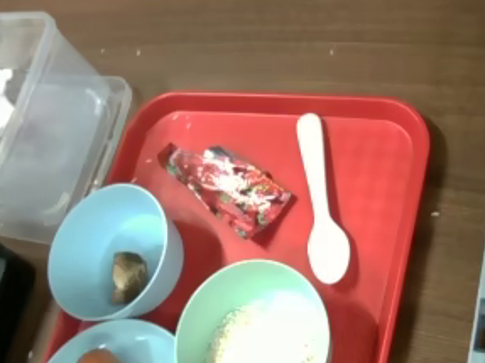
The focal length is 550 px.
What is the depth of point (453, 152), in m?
0.436
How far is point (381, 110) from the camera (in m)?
0.456
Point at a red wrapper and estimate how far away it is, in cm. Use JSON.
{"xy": [235, 189], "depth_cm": 47.3}
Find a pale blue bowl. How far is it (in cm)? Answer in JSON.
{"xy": [115, 223], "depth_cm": 48.0}
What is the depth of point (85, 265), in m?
0.466
